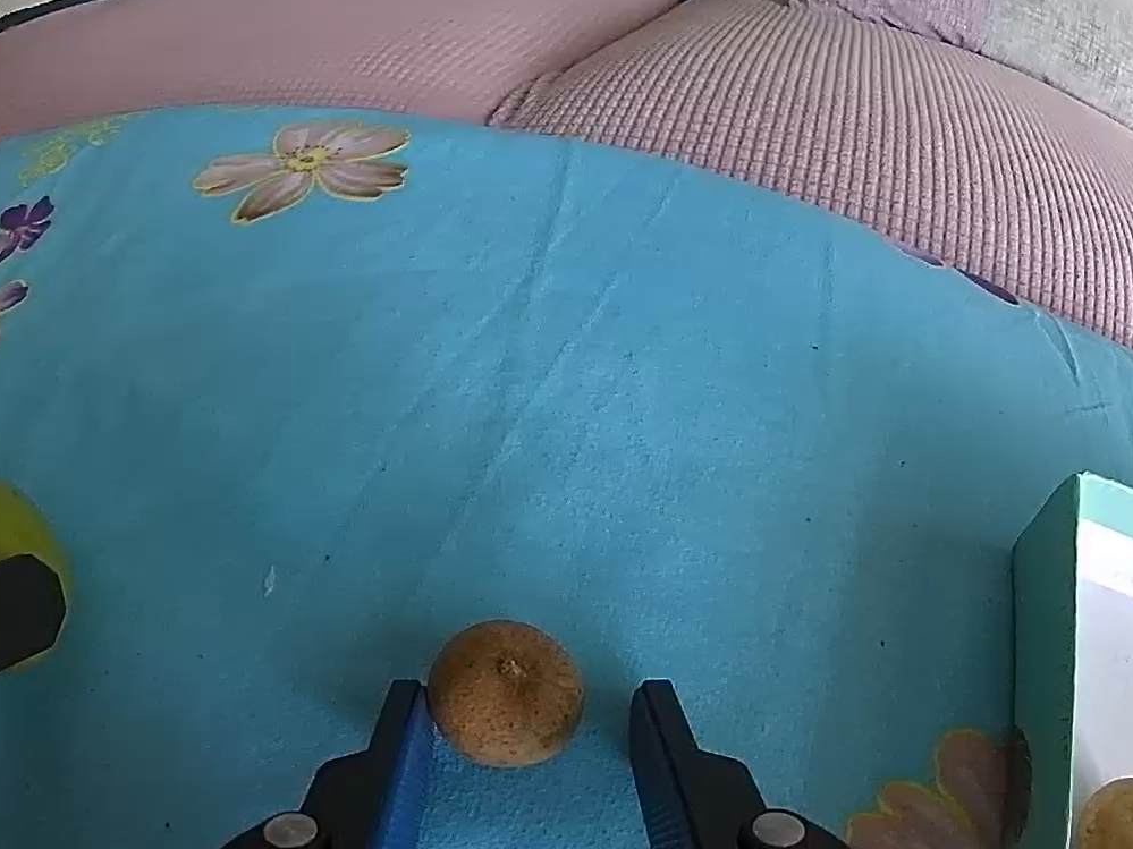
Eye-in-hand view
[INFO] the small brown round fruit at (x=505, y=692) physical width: 25 millimetres
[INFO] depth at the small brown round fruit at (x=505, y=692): 103 millimetres
